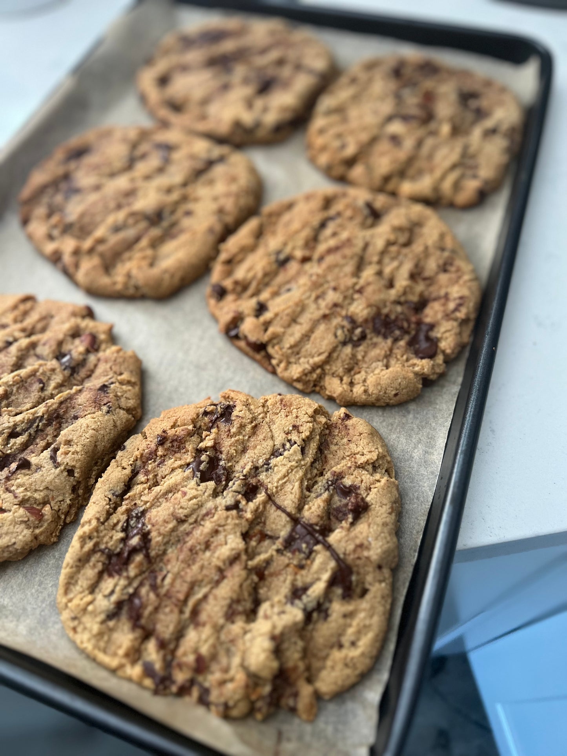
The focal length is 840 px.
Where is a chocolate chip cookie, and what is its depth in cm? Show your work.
Pixel: (239, 554)
Edge pixels: (75, 642), (393, 469)
Size in pixels = √((393 − 75)² + (642 − 469)²) = 362 px
Actual size ≈ 11.8 cm
Depth = focal length × actual size / size in pixels = 840 × 11.8 / 362 = 27.4 cm
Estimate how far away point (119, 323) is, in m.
0.354
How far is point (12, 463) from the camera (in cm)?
29.7
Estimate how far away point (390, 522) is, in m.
0.282
